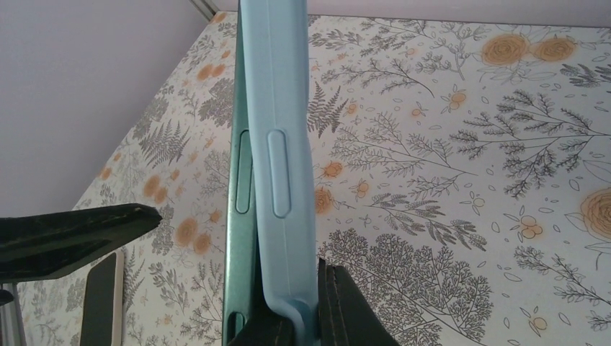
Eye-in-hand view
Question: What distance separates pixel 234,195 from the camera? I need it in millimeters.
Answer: about 77 mm

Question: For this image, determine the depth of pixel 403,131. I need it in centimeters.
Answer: about 32.5 cm

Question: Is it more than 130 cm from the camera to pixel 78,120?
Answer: no

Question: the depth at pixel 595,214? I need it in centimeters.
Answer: about 21.9 cm

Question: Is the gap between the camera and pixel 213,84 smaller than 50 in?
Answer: yes

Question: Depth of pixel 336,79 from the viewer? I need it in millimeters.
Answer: about 409 mm

